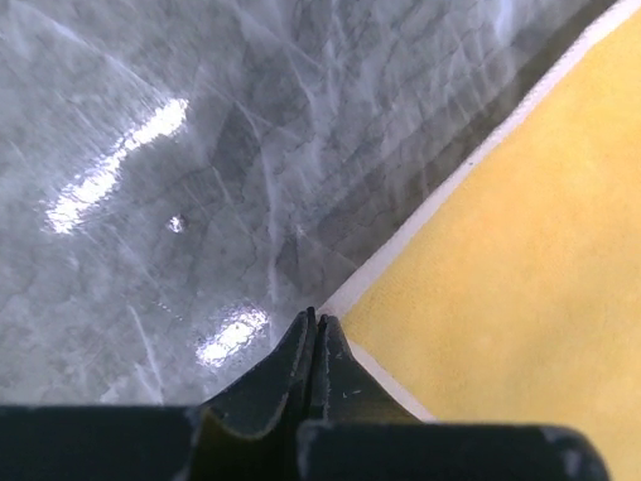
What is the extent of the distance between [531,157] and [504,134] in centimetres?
1.3

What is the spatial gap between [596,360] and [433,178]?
11.0 centimetres

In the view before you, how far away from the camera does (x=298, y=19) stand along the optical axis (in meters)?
0.153

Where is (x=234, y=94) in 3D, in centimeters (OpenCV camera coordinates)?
(-2.6, -4.5, 15.6)

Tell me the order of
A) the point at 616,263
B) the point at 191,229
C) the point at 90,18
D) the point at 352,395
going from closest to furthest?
the point at 352,395, the point at 90,18, the point at 191,229, the point at 616,263

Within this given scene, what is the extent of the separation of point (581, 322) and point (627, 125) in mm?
78

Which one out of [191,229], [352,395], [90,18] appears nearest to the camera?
[352,395]

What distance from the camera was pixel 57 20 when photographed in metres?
0.142

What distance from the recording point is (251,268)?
0.566 ft

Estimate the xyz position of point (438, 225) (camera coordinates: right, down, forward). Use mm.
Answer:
(42, -5, 176)

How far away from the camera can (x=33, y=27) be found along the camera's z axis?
14.2 cm

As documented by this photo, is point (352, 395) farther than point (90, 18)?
No

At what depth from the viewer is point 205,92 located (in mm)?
154

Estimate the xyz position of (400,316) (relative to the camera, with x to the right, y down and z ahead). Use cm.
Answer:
(3.0, 2.8, 18.2)

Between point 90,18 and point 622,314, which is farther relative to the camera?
point 622,314

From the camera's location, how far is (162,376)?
17.8 cm

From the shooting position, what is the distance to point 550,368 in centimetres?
19.9

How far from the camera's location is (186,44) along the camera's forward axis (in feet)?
0.491

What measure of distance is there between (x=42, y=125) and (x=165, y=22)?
0.155 ft

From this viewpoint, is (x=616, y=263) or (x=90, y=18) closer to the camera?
(x=90, y=18)

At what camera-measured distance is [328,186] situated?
6.65 inches

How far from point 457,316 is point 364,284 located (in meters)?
0.039

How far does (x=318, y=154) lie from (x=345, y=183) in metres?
0.013
